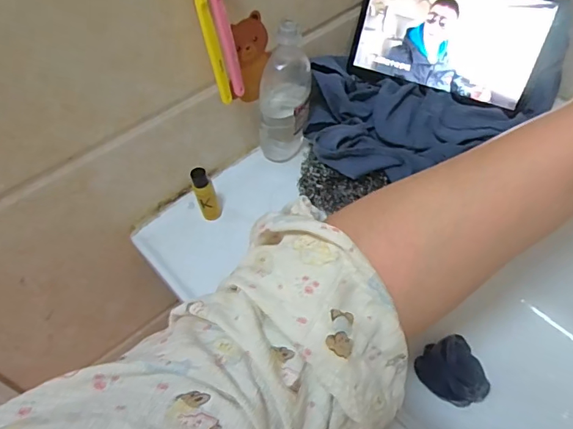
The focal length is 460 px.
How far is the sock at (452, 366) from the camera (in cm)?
51.6
